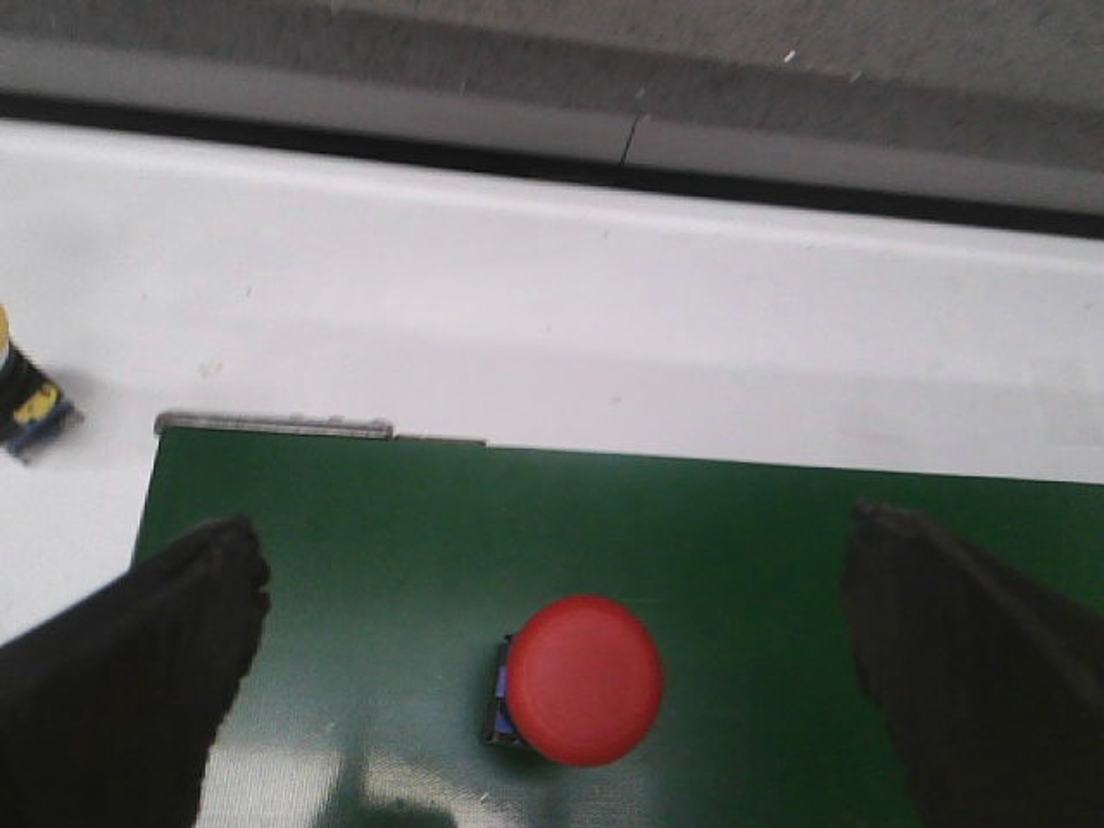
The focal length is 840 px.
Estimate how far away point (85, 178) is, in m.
0.397
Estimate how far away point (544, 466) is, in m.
0.296
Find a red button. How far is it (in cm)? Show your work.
Location: (583, 671)
Edge pixels: (508, 680), (663, 680)
Span in the image = 663 - 508 = 155 px
Actual span ~ 3.5 cm
Distance from the camera = focal length * actual span / span in the image = 840 * 3.5 / 155 = 19.0 cm
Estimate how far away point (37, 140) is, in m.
0.402
